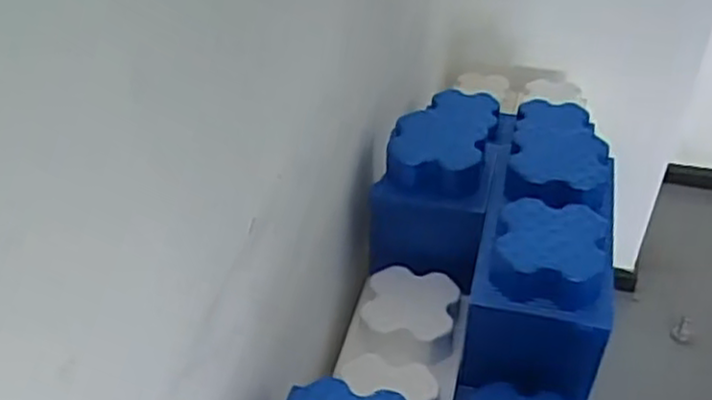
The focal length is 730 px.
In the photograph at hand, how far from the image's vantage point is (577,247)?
0.789 meters

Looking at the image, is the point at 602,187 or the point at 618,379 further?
the point at 618,379

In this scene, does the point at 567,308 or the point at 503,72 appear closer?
the point at 567,308

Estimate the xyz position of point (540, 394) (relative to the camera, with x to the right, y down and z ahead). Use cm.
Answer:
(21.0, 22.1, 81.7)

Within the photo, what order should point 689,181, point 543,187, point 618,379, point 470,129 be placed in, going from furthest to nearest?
point 689,181
point 618,379
point 470,129
point 543,187

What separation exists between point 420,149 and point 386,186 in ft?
0.214

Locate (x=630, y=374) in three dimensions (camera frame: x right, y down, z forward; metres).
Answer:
(0.702, 0.445, 1.839)

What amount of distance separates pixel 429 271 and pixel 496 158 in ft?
0.584

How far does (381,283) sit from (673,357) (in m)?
1.248

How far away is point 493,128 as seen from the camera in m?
1.235

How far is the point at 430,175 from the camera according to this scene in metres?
0.911

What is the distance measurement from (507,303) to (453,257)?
0.567 feet

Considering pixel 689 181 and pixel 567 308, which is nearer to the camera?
pixel 567 308

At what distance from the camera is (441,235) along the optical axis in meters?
0.943

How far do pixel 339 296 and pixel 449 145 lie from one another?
0.247m

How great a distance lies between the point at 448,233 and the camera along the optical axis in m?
0.939

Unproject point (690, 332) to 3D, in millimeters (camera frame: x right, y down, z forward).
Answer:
(892, 353, 1928)

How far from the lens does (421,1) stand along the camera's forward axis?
1.374 meters

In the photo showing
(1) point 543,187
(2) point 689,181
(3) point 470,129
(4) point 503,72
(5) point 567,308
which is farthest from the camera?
(2) point 689,181

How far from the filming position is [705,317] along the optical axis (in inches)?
76.80

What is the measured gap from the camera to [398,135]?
0.939 meters

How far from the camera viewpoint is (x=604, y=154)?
35.71 inches

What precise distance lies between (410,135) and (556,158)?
0.603ft
